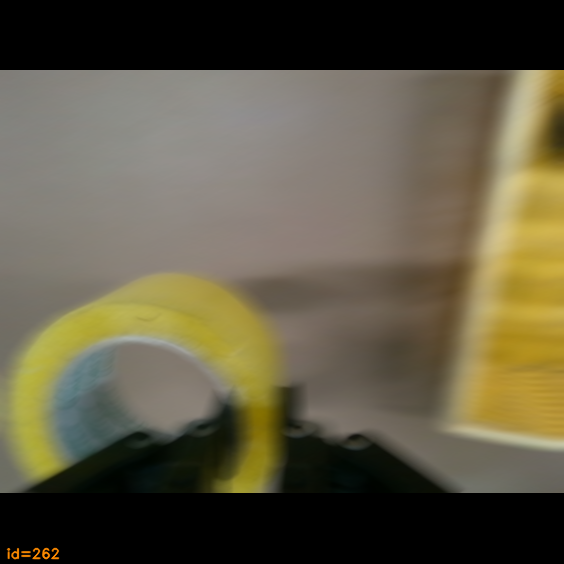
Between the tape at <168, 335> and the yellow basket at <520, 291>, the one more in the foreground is the tape.
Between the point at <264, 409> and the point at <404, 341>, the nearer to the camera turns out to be the point at <264, 409>.
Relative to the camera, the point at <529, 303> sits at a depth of 286 millimetres.
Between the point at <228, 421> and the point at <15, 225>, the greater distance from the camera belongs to the point at <15, 225>.
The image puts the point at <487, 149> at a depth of 257 millimetres.
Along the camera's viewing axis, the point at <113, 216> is 287 millimetres out.
